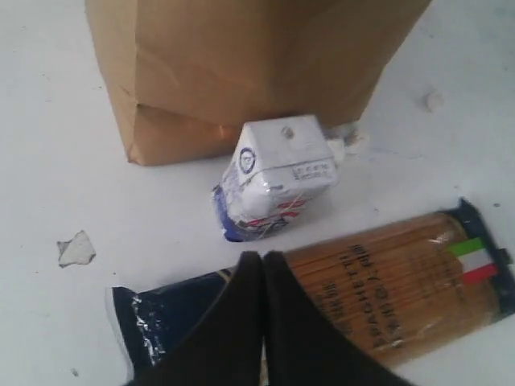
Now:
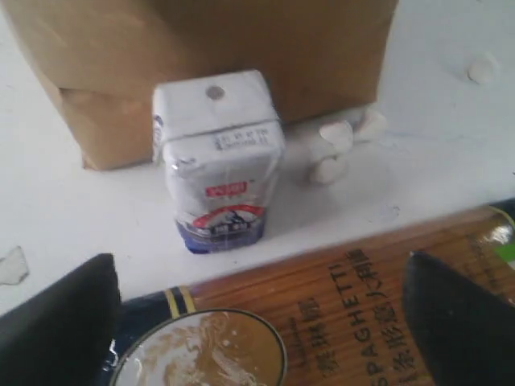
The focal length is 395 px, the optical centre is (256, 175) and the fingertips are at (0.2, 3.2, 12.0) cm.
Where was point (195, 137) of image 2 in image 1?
[280, 168]
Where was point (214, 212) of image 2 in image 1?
[270, 216]
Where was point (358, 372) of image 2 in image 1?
[366, 334]
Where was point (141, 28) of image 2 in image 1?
[250, 87]
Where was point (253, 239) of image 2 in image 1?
[280, 232]
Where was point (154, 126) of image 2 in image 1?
[243, 155]
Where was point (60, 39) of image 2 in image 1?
[176, 82]
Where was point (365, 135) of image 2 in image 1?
[354, 150]
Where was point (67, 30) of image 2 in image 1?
[186, 77]
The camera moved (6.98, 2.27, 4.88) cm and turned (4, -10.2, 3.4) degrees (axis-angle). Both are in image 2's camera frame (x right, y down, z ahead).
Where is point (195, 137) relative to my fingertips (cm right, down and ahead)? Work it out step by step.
Same point in image 1: (280, 168)
Lens distortion: small
Corrected for the turn = (280, 168) rotated by (-4, 10.2, -3.4) degrees = (353, 192)
Disparity in x = 353 - 195 = 158 px
Pixels from centre = 353 - 256 = 97 px
Depth = (focal length · move right - pixels from centre · move ahead) / disparity = (395 · 6.98 - 97 · 4.88) / 158 = (2757.1 - 473.36) / 158 = 2283.74 / 158 = 14.5 cm
Right of the camera = (x - centre x) · depth / focal length = (195 - 256) · 14.5 / 395 = -2.2 cm
Down from the camera = (y - centre y) · depth / focal length = (137 - 175) · 14.5 / 395 = -1.4 cm
Offset = (right, down, depth) - fingertips = (-2.2, -1.4, 14.5) - (0.2, 3.2, 12.0) = (-2.4, -4.6, 2.5) cm
Would closing now pinch that exact spot? no
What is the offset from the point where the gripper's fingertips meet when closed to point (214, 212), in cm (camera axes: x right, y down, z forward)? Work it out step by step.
Same point in image 1: (270, 216)
Lens distortion: small
Corrected for the turn = (270, 216) rotated by (-4, 10.2, -3.4) degrees = (345, 242)
Disparity in x = 345 - 214 = 131 px
Pixels from centre = 345 - 256 = 89 px
Depth = (focal length · move right - pixels from centre · move ahead) / disparity = (395 · 6.98 - 89 · 4.88) / 131 = (2757.1 - 434.32) / 131 = 2322.78 / 131 = 17.7 cm
Right of the camera = (x - centre x) · depth / focal length = (214 - 256) · 17.7 / 395 = -1.9 cm
Down from the camera = (y - centre y) · depth / focal length = (212 - 175) · 17.7 / 395 = 1.7 cm
Offset = (right, down, depth) - fingertips = (-1.9, 1.7, 17.7) - (0.2, 3.2, 12.0) = (-2.1, -1.5, 5.7) cm
Would closing now pinch that exact spot? no
